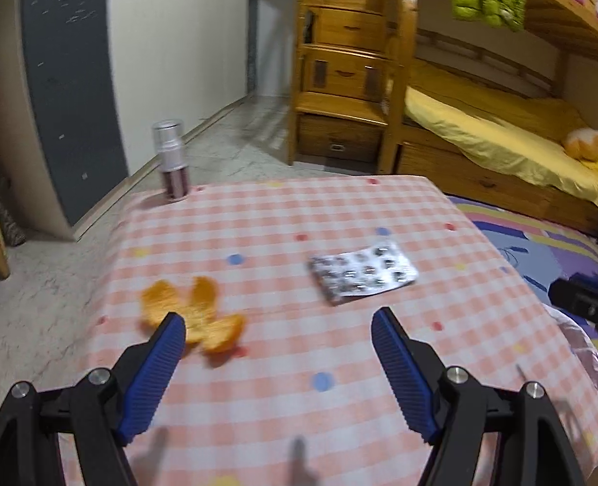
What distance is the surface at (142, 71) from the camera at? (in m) 0.972m
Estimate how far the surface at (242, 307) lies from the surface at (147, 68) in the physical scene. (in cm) 125.7cm
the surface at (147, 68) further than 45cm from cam yes
